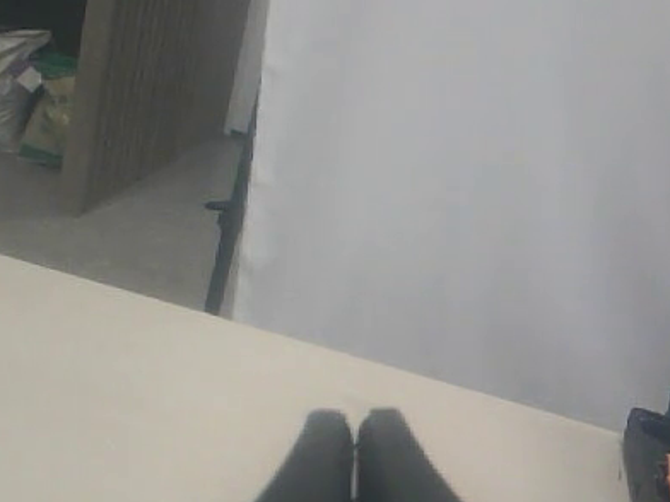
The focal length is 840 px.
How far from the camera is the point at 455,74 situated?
0.80 m

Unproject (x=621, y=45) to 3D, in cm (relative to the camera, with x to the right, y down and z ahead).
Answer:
(26.1, -18.8, 76.6)

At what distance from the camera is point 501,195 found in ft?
2.68

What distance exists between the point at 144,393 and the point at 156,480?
3.57 inches

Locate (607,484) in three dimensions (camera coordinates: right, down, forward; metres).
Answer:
(0.192, 0.164, 0.588)

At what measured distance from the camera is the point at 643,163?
0.78 m

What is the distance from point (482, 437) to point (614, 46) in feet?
1.28

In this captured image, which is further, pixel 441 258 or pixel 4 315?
pixel 441 258

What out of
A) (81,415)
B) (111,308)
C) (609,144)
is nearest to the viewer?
(81,415)

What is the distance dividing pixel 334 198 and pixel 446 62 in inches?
6.83

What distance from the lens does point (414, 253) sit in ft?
2.79

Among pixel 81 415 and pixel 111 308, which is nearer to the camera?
pixel 81 415

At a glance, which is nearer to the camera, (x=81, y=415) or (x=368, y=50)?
(x=81, y=415)

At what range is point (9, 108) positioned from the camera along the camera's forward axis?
2713 millimetres

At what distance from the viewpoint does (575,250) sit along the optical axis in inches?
32.13

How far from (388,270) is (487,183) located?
0.13 m

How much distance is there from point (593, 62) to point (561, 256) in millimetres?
186

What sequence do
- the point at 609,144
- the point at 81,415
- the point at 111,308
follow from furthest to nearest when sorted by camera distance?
the point at 609,144
the point at 111,308
the point at 81,415

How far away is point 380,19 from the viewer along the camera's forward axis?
2.632 ft

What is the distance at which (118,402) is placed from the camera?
0.54 metres

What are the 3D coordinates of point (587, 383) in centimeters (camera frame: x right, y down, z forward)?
(25.4, 13.3, 83.9)

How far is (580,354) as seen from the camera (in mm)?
834

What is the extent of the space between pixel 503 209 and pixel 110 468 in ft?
1.56
